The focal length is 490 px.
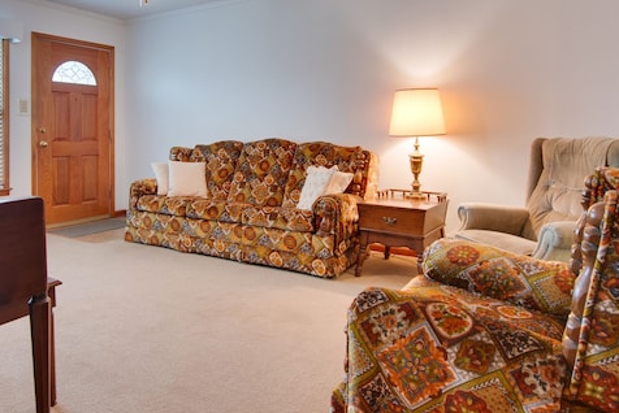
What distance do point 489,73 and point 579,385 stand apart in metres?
3.31

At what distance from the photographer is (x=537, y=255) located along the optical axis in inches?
91.5

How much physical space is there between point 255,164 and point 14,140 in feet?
8.43

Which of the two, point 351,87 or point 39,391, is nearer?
point 39,391

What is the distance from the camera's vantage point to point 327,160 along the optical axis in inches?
166

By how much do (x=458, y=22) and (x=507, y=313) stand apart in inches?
122

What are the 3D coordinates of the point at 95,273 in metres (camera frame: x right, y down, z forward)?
(-1.61, 0.50, 3.57)

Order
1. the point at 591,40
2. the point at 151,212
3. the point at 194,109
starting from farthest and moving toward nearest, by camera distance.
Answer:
1. the point at 194,109
2. the point at 151,212
3. the point at 591,40

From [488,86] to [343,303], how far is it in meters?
2.09

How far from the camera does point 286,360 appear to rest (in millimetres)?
2317

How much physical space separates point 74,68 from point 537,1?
15.5ft

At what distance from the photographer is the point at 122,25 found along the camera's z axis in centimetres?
580

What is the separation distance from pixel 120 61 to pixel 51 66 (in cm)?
94

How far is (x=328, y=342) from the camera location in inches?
99.7

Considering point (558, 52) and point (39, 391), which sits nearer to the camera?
point (39, 391)

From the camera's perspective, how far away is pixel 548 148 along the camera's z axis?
3.22 metres

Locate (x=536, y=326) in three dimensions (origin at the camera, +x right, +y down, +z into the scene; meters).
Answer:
(0.60, 0.32, 1.37)

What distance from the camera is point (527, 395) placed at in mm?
1055

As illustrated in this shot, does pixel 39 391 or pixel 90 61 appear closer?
pixel 39 391

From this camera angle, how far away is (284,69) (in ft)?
15.6

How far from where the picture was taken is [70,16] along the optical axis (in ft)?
17.0

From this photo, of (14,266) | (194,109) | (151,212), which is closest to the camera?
(14,266)

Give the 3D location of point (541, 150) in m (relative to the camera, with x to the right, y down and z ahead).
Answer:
(1.49, -0.37, 3.26)
